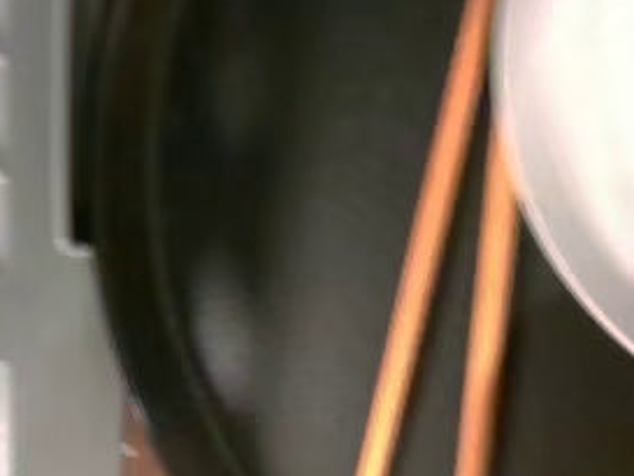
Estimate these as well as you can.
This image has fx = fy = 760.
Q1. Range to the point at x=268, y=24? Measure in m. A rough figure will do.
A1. 0.25 metres

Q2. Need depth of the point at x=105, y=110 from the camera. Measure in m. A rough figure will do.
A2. 0.27 metres

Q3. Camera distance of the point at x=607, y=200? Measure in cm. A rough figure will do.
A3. 20 centimetres

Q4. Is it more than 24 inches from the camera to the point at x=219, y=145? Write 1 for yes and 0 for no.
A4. 0

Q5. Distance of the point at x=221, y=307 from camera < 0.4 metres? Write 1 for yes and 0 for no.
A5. 1

